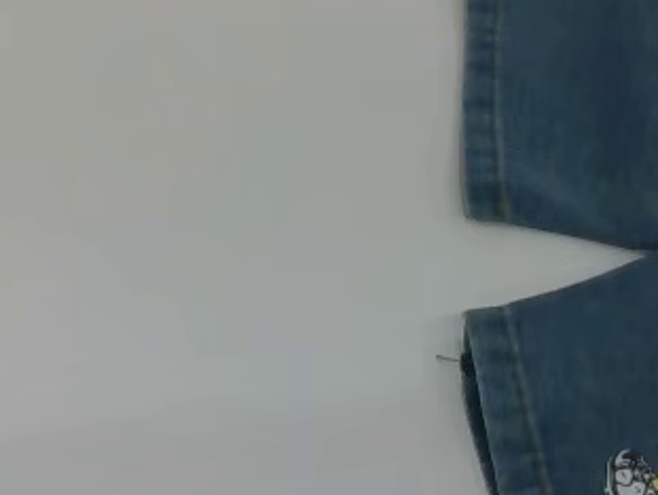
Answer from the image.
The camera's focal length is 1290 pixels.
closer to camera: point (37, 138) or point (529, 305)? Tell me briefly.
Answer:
Point (529, 305), by the look of it.
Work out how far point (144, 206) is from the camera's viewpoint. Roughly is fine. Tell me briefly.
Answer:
Around 0.58 metres.
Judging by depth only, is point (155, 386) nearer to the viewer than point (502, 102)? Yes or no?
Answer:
yes
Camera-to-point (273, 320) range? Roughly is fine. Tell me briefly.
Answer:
Roughly 0.54 metres.
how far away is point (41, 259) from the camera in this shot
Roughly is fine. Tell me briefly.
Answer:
Approximately 0.56 metres.
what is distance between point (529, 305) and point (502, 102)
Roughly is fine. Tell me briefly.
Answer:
Roughly 0.12 metres.
